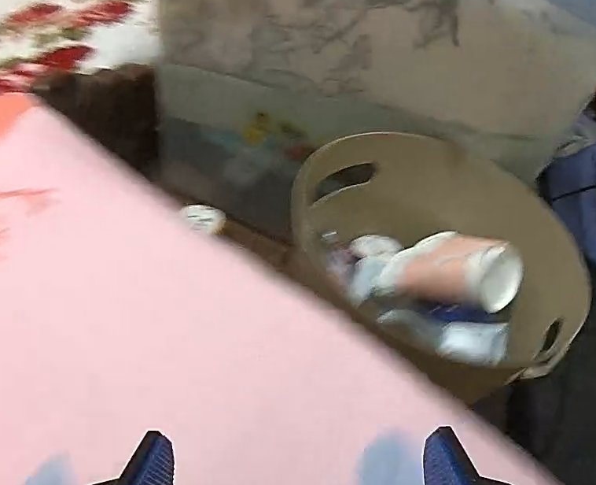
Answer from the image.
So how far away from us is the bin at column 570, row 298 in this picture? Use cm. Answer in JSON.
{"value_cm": 30}

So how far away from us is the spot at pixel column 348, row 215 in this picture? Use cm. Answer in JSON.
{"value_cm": 40}

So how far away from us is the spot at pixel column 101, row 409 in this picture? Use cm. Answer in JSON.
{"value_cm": 17}

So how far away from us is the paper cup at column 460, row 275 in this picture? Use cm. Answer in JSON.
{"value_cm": 33}

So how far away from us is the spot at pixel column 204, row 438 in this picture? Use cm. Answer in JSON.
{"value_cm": 17}

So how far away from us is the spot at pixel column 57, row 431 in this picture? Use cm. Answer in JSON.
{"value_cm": 16}

